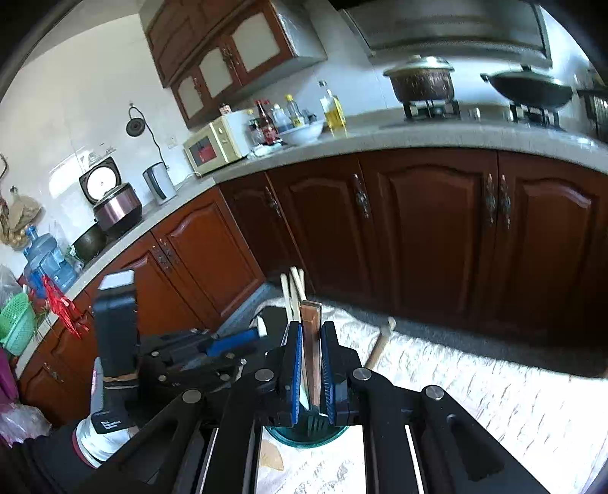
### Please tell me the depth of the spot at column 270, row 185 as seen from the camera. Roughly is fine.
~36 inches

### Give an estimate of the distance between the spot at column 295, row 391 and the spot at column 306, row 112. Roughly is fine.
~50 inches

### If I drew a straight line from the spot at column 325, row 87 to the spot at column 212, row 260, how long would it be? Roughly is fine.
~41 inches

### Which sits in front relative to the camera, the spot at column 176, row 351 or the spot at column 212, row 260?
the spot at column 176, row 351

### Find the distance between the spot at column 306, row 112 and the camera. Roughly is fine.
~40 inches

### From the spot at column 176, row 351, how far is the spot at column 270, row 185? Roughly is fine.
~33 inches

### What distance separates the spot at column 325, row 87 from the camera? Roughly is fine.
~32 inches

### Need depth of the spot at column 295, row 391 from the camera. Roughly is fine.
~3 inches

